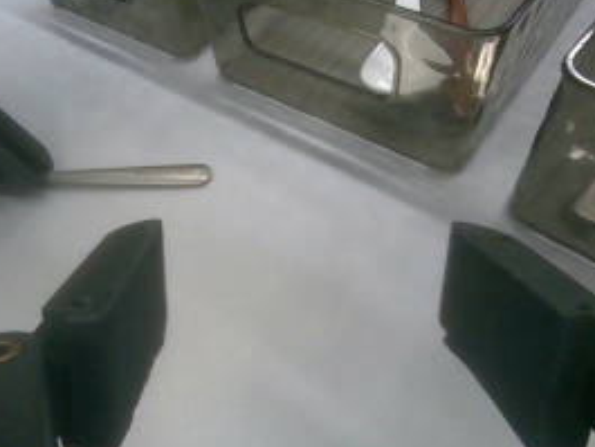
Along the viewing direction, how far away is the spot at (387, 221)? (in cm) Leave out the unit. 22.1
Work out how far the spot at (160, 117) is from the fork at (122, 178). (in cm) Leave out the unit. 4.5
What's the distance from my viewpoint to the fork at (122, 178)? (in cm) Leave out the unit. 24.7
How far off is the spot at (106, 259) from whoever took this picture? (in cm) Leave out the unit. 7.9
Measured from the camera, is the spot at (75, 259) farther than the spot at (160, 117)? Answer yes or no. No.
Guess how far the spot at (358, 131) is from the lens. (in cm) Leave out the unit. 24.2
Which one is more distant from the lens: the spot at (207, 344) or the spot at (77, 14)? spot at (77, 14)
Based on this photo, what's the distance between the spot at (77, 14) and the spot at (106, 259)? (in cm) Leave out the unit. 32.7
